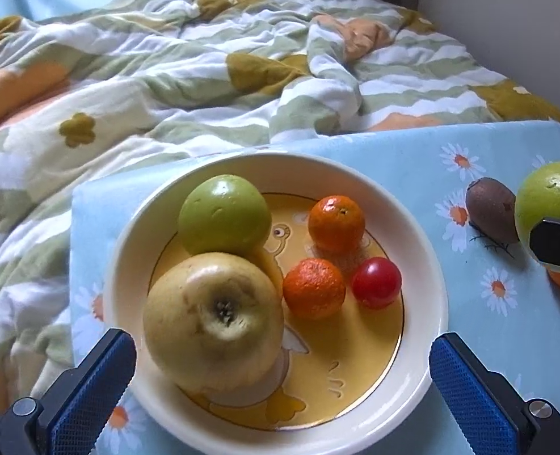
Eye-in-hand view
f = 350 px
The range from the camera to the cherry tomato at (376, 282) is 19.8 centimeters.
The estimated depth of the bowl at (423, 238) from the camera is 21.3 centimeters.
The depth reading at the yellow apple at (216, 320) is 14.6 centimeters.
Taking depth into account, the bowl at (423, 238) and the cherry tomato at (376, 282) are 4.6 centimeters apart.
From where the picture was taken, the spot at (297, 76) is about 62.7 centimeters away.
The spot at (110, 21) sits 64.6 centimeters from the camera.
